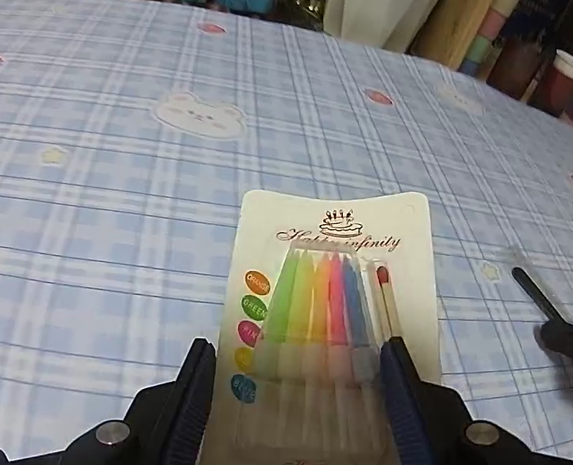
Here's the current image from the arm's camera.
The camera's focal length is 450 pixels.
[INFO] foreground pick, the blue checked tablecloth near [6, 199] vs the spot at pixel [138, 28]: the blue checked tablecloth near [6, 199]
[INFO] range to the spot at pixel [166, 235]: 9 inches
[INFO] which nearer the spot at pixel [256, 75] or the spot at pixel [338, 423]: the spot at pixel [338, 423]
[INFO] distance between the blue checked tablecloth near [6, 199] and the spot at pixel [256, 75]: 9 inches
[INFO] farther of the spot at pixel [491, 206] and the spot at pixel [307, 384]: the spot at pixel [491, 206]
